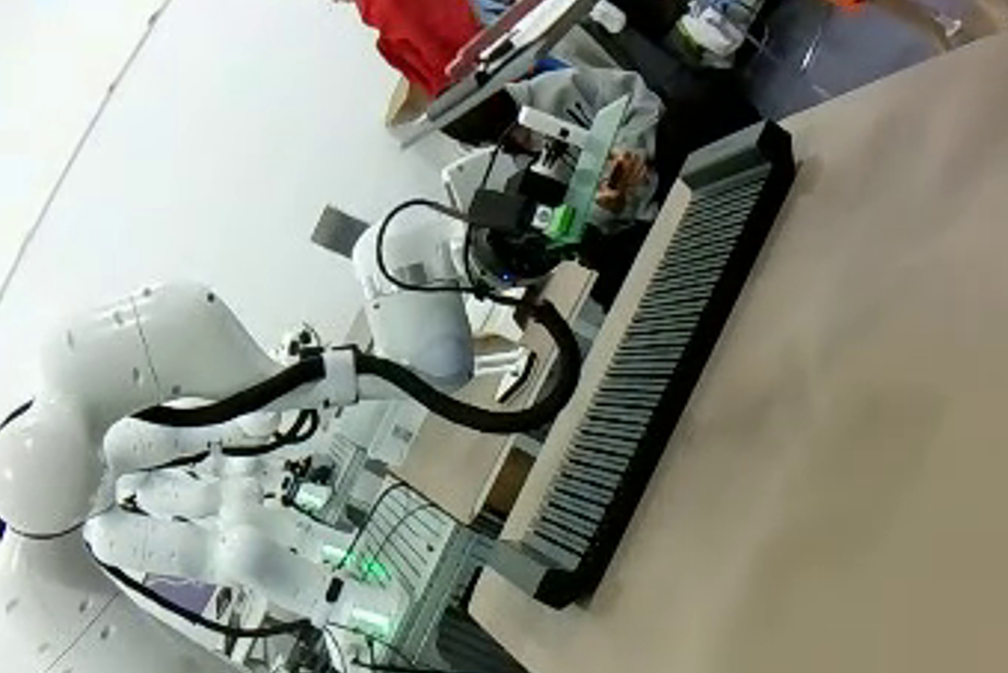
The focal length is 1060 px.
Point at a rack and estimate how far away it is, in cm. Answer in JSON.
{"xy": [644, 366], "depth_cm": 98.9}
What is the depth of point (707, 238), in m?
1.00
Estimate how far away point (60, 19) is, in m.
4.51
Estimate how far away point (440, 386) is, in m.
1.01
